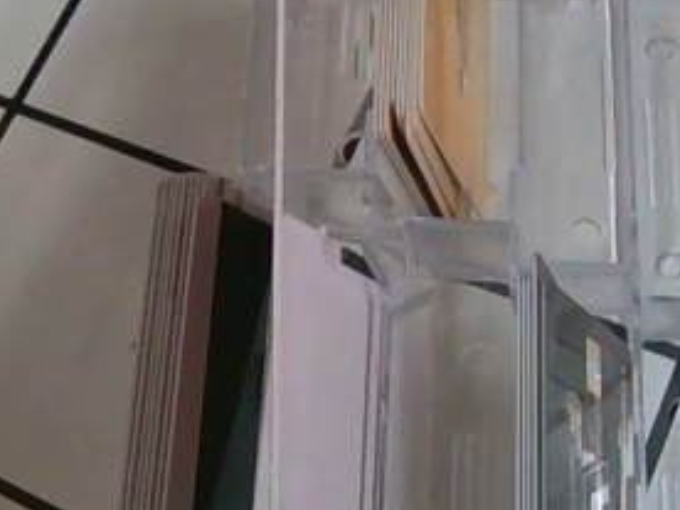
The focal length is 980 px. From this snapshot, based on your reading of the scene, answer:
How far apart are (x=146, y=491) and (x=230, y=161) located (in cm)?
15.6

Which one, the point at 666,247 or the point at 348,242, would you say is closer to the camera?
the point at 348,242

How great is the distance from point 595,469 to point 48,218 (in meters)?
0.166

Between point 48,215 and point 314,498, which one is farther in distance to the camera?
point 48,215

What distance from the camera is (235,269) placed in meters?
0.144

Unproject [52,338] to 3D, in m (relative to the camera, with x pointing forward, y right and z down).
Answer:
(0.260, -0.079, 0.023)

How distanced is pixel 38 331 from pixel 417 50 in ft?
0.478

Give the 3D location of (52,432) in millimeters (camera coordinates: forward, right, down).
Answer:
(251, -76, 47)

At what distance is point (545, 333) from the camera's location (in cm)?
17.3

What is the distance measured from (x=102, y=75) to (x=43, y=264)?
0.200 ft

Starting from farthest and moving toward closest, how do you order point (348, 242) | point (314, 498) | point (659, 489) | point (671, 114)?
1. point (671, 114)
2. point (659, 489)
3. point (348, 242)
4. point (314, 498)

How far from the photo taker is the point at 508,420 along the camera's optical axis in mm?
166

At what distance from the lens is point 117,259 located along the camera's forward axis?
26.7 cm

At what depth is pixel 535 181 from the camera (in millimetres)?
255

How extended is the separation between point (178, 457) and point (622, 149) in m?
0.166

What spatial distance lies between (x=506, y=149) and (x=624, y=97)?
0.034m

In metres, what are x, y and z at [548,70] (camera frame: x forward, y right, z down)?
(0.266, 0.055, -0.049)

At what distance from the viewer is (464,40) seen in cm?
19.8

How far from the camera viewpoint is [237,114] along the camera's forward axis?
0.278 metres

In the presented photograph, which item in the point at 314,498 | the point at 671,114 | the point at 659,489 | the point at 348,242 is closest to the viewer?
the point at 314,498

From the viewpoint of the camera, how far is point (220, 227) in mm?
143

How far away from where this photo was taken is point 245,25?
0.289 m
